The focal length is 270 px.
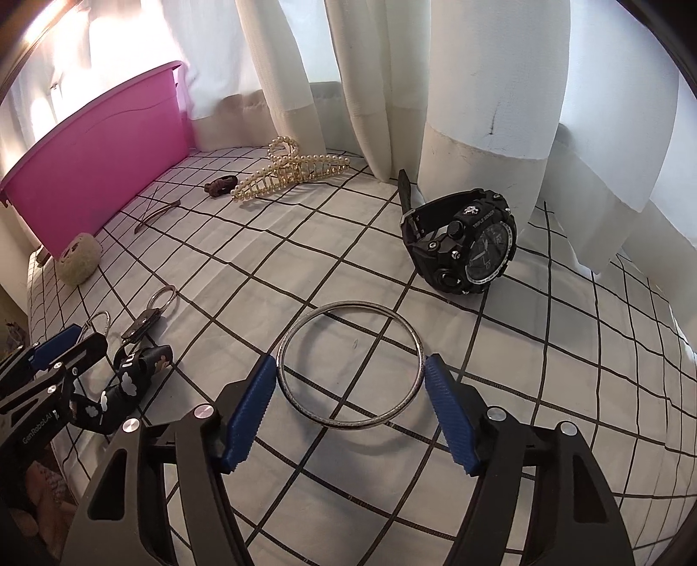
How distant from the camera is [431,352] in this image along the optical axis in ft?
0.436

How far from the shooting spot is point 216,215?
0.224 m

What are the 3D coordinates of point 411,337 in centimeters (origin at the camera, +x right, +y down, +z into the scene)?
(3.2, 2.2, 14.0)

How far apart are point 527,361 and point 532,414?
0.031 m

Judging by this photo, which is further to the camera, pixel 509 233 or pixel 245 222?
pixel 245 222

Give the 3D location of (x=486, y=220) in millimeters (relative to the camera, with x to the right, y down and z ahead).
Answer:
(66, -37, 115)

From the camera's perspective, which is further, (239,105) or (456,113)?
(239,105)

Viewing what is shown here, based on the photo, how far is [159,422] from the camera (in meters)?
0.112

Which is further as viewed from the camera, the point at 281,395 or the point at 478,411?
the point at 281,395

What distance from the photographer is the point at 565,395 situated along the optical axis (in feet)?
0.349

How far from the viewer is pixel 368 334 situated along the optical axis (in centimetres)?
14.3

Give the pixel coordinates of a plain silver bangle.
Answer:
(351,365)

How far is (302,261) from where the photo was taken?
0.178 metres

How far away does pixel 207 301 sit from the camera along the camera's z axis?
161mm

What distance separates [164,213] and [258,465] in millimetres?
286

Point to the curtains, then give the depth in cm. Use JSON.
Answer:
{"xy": [479, 87], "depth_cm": 10.2}

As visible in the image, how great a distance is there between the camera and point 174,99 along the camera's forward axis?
10.89 inches

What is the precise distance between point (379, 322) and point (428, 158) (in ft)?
0.417

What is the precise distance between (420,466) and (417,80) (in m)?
0.257
